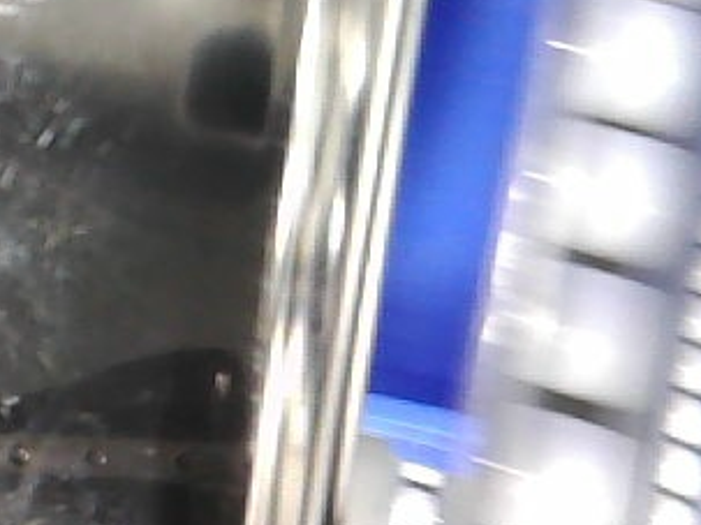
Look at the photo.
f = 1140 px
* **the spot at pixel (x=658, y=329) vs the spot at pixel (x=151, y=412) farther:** The spot at pixel (x=658, y=329)
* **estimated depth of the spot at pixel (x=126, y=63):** 19.9 cm
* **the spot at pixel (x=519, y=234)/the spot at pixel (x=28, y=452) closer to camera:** The spot at pixel (x=28, y=452)
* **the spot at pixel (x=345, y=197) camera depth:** 18.8 cm
